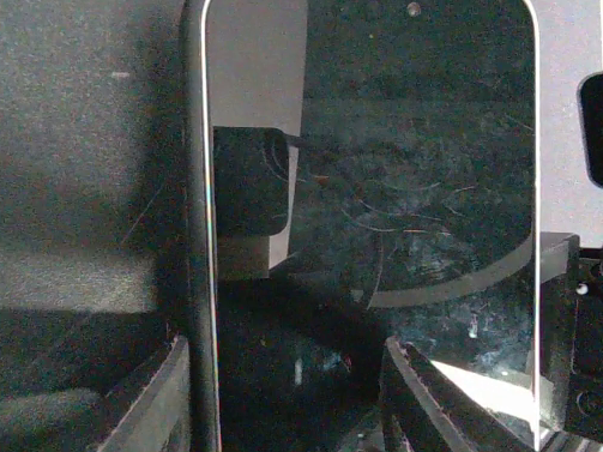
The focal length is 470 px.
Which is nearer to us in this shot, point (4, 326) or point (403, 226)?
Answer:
point (4, 326)
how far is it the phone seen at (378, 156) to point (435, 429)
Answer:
56 mm
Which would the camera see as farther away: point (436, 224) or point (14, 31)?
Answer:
point (436, 224)
